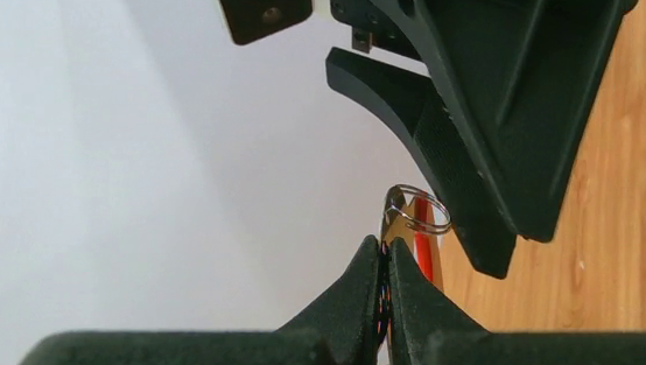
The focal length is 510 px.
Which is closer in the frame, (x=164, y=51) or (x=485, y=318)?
(x=485, y=318)

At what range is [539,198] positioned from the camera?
135 mm

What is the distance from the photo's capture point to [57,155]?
0.777 m

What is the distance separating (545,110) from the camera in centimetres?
14.3

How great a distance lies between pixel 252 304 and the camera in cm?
79.6

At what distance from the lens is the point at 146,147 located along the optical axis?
0.821m

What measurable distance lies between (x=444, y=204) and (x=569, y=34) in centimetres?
7.5

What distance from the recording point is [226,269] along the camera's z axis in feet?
2.630

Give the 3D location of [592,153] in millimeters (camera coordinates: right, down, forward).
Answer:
(338, -37, 592)

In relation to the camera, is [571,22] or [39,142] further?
[39,142]

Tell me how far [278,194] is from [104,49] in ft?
1.172

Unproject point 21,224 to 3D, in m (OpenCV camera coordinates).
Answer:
(-0.404, 0.057, 0.736)

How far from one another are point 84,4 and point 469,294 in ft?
2.512

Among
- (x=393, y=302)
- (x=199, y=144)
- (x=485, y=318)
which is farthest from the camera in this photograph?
(x=199, y=144)

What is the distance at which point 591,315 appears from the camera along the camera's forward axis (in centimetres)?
49.8

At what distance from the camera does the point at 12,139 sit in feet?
2.513

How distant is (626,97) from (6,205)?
32.40 inches

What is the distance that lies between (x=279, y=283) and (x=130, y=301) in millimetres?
214

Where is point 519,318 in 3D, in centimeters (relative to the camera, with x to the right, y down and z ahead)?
(24.9, 17.4, 61.1)

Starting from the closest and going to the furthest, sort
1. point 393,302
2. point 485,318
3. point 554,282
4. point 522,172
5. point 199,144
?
point 393,302 → point 522,172 → point 554,282 → point 485,318 → point 199,144

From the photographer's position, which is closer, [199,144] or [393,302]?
[393,302]

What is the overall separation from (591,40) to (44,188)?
30.43 inches

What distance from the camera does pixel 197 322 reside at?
76.6 cm
